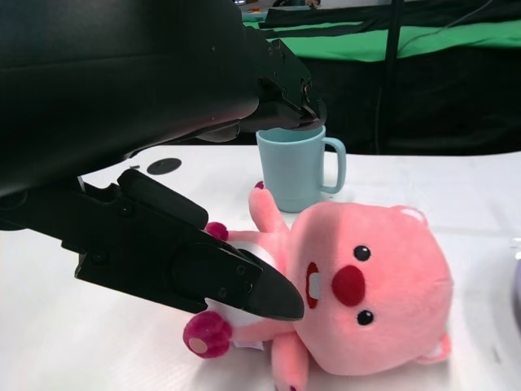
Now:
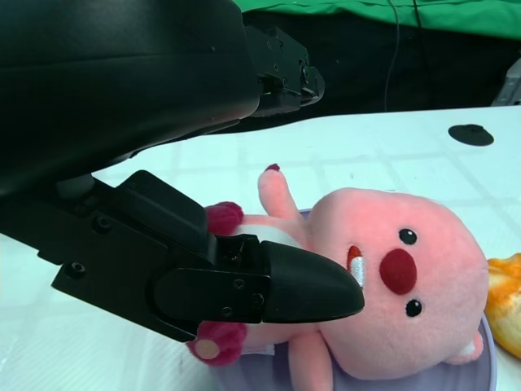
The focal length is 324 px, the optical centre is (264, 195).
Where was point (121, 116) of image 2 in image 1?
on the gripper
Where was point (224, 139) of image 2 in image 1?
[449, 161]
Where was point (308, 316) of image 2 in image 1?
on the gripper
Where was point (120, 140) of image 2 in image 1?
on the gripper
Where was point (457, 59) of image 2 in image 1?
out of view
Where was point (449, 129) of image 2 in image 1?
out of view
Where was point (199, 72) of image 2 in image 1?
on the gripper
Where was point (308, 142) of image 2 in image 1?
out of view
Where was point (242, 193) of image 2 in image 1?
[492, 211]
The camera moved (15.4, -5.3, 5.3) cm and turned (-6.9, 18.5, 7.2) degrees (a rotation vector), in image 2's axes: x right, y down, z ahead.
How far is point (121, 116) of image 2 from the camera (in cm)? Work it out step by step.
In image 1: it moves with the camera, so can't triangulate
Depth: about 6.3 cm
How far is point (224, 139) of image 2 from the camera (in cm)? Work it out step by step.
In image 1: (449, 161)
Lens distortion: small
Without the rotation = (449, 161) rotated by (6.9, -18.5, -7.2) degrees = (324, 112)
Parallax in x = 324 - 224 = 100 px
Pixels from centre = 324 - 264 = 60 px
Depth = (focal length * move right - pixels from centre * move ahead) / parallax = (324 * 15.4 - 60 * 5.3) / 100 = (4989.6 - 318) / 100 = 4671.6 / 100 = 46.7 cm
